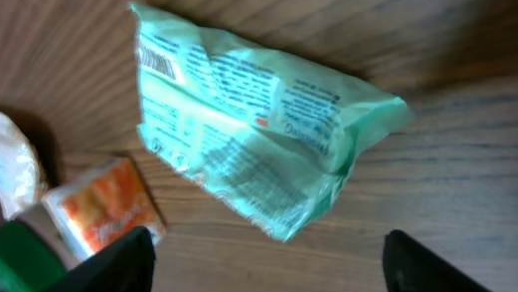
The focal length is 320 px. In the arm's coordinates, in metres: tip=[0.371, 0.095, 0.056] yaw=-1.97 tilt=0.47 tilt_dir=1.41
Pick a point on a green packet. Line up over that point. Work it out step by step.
Green packet: pixel (262, 122)
Spot straight below the gripper: (314, 182)
Offset right in the image ≈ -0.025 m
Offset up in the image ≈ 0.016 m
Image right, in the arm's axes = (cos(yaw), sin(yaw)) = (cos(-1.97), sin(-1.97)) = (-0.389, -0.921)
Image up, in the arm's axes = (-sin(yaw), cos(yaw)) = (0.921, -0.389)
Move = offset right * image right + offset up * image up = -0.025 * (-0.389, -0.921) + 0.016 * (0.921, -0.389) = (0.024, 0.017) m
New position = tip + move = (0.371, 0.095) + (0.024, 0.017) = (0.395, 0.112) m
Length of the move = sqrt(0.024^2 + 0.017^2) = 0.029 m
Lined up to begin with (within 0.02 m)? 0.029 >= 0.02, so no
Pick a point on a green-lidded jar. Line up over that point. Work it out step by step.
Green-lidded jar: pixel (22, 262)
Spot straight below the gripper: (314, 182)
Offset right in the image ≈ -0.175 m
Offset up in the image ≈ -0.100 m
Image right, in the arm's axes = (cos(yaw), sin(yaw)) = (cos(-1.97), sin(-1.97)) = (-0.389, -0.921)
Image up, in the arm's axes = (-sin(yaw), cos(yaw)) = (0.921, -0.389)
Move = offset right * image right + offset up * image up = -0.175 * (-0.389, -0.921) + (-0.100) * (0.921, -0.389) = (-0.024, 0.200) m
New position = tip + move = (0.371, 0.095) + (-0.024, 0.200) = (0.347, 0.295) m
Length of the move = sqrt((-0.024)^2 + 0.200^2) = 0.201 m
Lined up to begin with (within 0.02 m)? 0.201 >= 0.02, so no
